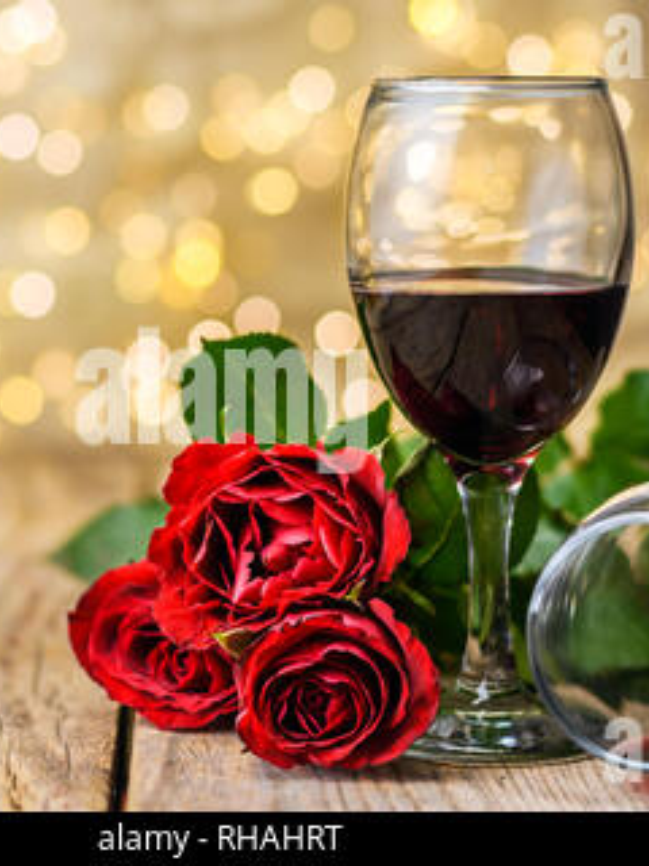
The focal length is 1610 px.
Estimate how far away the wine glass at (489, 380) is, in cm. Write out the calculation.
Edge pixels: (489, 77), (489, 760)
Physical span ≈ 28.3 cm
Apparent span = 760 - 77 = 683 px
Distance from the camera = focal length · physical span / apparent span = 1610 · 28.3 / 683 = 66.7 cm
